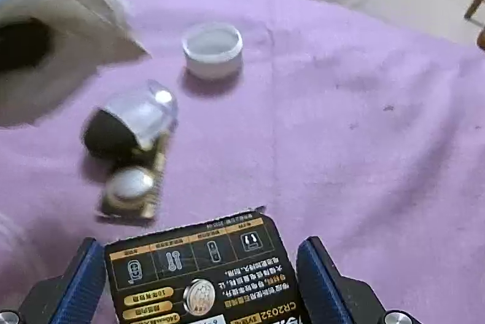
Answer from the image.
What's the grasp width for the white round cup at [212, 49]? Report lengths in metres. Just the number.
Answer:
0.036
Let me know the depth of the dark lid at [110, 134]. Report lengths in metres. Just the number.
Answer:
0.193
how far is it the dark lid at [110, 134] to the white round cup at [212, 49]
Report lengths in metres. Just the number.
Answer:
0.093
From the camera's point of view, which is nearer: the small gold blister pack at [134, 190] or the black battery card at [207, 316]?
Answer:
black battery card
